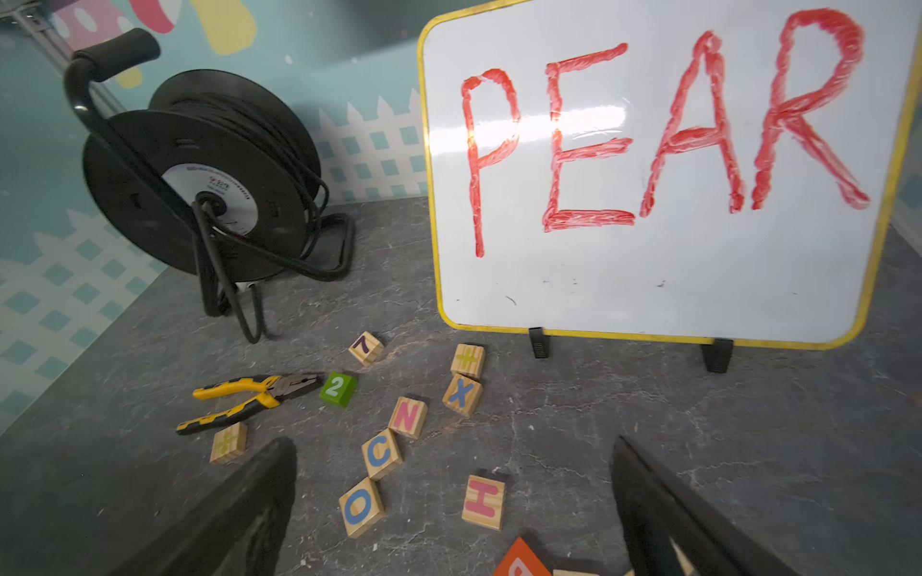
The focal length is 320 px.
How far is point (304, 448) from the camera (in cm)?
34.2
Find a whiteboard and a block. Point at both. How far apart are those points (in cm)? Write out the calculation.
Whiteboard: pixel (715, 267), depth: about 27.4 cm
Block: pixel (481, 512), depth: about 25.5 cm
Gap across the image: about 27.1 cm
Depth gap = 27.4 - 25.5 = 1.9 cm
Distance = sqrt(gap across the image^2 + depth gap^2) = sqrt(27.1^2 + 1.9^2) = 27.2 cm
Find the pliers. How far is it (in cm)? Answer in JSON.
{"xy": [276, 389], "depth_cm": 38.1}
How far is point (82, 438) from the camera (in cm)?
42.6
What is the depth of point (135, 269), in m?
0.683
